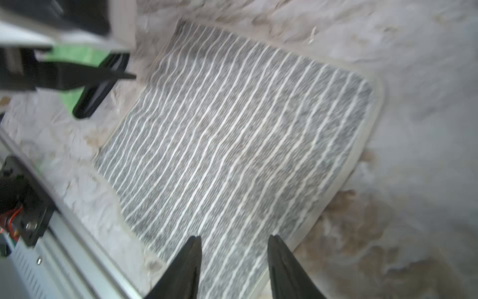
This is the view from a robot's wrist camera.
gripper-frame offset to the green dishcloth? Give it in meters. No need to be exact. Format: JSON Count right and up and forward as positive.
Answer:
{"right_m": -0.25, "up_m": 0.09, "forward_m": 0.24}
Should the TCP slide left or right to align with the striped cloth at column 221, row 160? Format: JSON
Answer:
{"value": "left"}
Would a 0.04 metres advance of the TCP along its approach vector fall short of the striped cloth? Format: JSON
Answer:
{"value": true}
